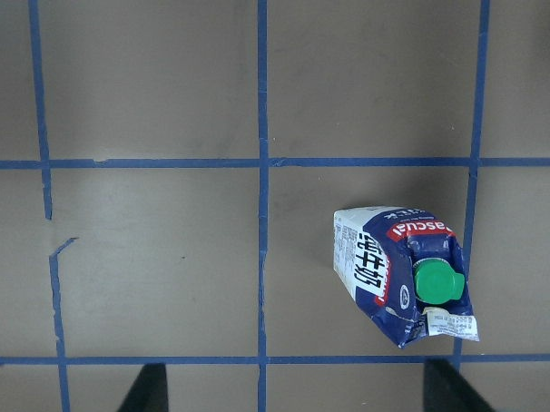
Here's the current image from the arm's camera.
For horizontal centring in the image, the green cap at 439,285 has to move to the left.
In the image, the sideways direction away from the red label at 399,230 for the gripper is left.
